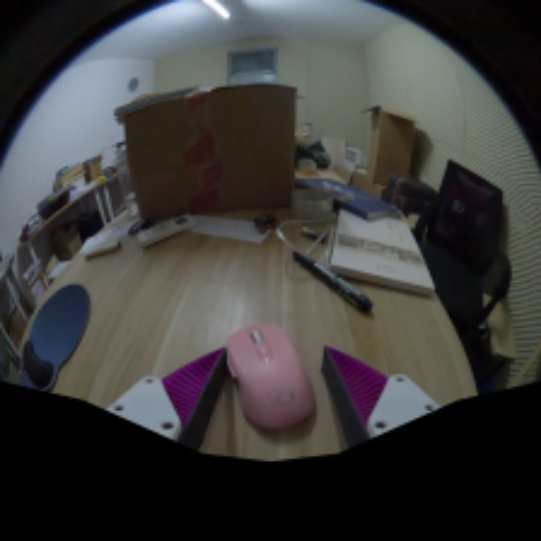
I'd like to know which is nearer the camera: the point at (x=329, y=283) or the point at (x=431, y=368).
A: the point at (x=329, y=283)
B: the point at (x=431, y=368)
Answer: B
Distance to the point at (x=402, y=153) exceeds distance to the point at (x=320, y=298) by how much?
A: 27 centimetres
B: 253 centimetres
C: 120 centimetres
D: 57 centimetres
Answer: C
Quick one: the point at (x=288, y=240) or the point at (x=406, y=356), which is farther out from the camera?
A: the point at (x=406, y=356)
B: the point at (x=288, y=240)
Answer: B
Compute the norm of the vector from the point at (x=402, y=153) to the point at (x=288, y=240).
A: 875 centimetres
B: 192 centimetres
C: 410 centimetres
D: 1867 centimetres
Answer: B
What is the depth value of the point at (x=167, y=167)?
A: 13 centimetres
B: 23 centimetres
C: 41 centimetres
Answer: C
